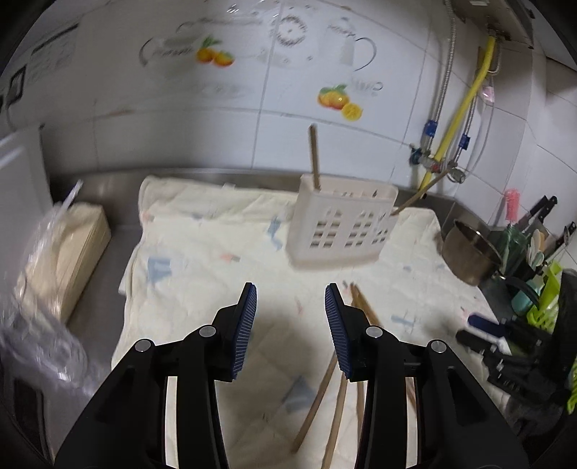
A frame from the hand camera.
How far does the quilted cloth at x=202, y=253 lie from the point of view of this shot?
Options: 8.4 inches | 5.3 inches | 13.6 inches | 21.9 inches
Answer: 13.6 inches
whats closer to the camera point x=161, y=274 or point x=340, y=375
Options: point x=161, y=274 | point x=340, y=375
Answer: point x=340, y=375
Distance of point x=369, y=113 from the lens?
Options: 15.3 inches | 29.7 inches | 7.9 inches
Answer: 15.3 inches
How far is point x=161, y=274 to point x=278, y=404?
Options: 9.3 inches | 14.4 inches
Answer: 9.3 inches
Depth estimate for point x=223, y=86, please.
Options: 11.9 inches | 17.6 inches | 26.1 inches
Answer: 11.9 inches
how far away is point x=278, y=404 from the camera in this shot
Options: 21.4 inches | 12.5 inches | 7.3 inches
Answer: 7.3 inches
